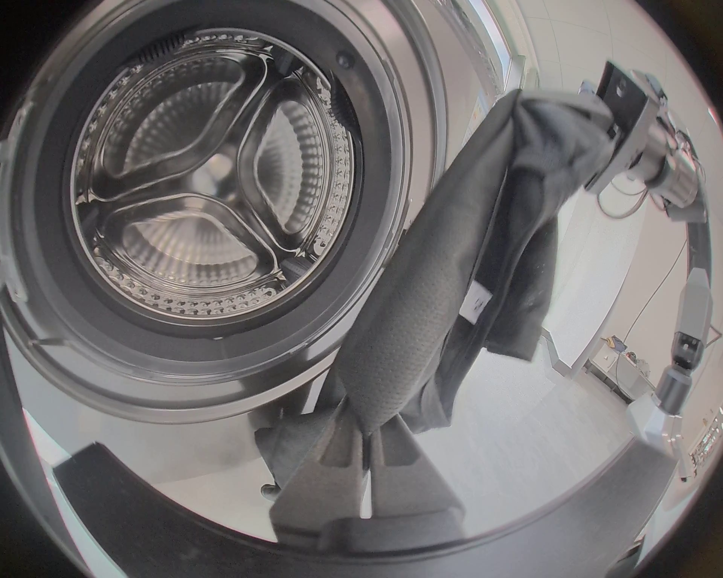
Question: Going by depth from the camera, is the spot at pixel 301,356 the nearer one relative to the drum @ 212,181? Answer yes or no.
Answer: Yes.

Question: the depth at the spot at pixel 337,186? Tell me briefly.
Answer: Around 41.6 centimetres.

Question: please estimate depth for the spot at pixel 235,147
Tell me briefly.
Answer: Looks like 26.6 centimetres.

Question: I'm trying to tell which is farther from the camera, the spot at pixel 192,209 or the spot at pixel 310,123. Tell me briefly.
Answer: The spot at pixel 310,123 is farther.

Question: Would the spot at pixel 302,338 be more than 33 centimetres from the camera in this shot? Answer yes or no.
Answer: No.

